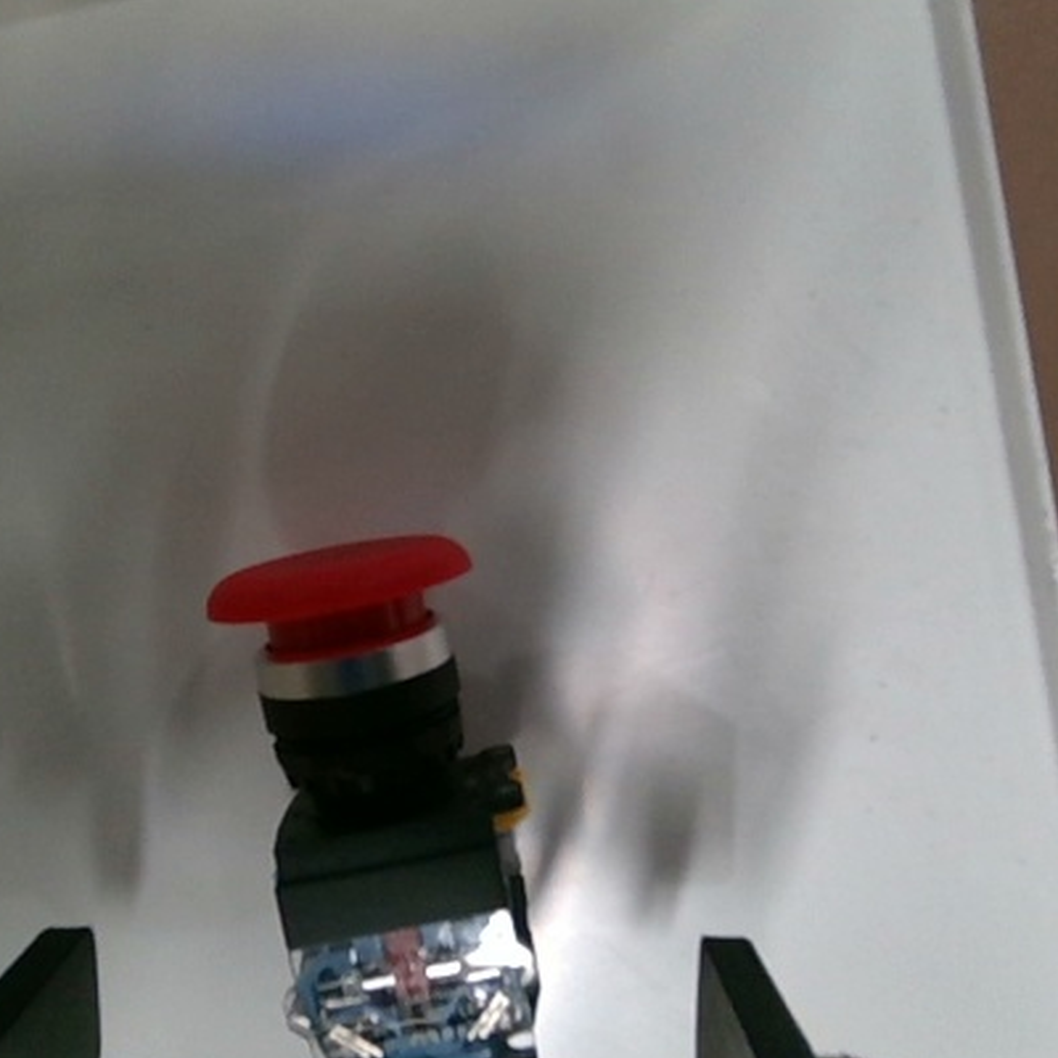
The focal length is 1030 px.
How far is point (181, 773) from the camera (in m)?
0.176
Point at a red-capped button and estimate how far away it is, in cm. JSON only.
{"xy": [342, 599], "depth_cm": 14.1}
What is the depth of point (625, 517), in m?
0.173
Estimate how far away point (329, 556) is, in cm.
15.7
